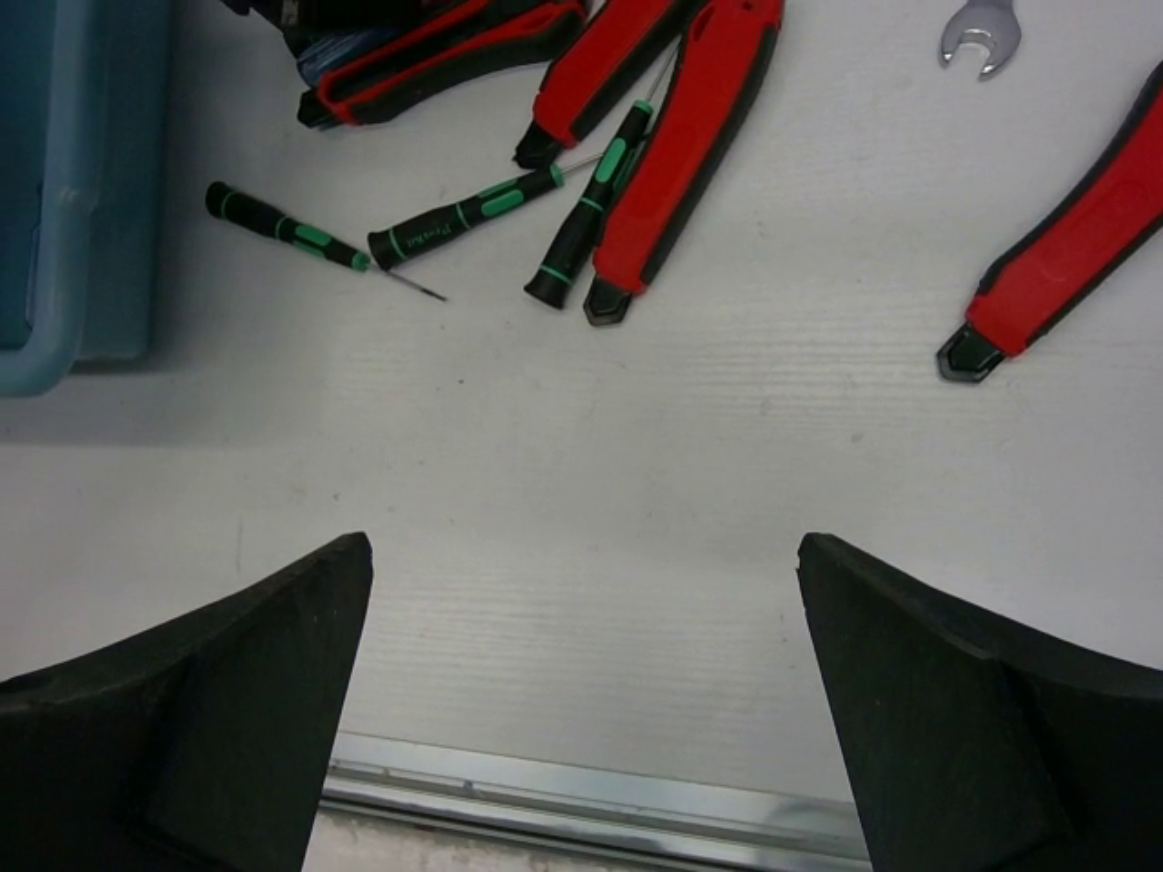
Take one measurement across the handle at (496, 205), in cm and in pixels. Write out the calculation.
Real size ≈ 9.8 cm
Edge pixels: (372, 255), (564, 179)
Size in the image = √((564 − 372)² + (255 − 179)²) = 206 px
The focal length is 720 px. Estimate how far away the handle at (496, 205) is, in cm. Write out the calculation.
Depth = focal length × real size / size in the image = 720 × 9.8 / 206 = 34.3 cm
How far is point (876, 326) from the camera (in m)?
0.29
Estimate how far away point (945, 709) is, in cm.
8.8
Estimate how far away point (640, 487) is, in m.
0.31
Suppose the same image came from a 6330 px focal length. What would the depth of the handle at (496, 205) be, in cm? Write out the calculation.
Depth = focal length × real size / size in the image = 6330 × 9.8 / 206 = 301.1 cm
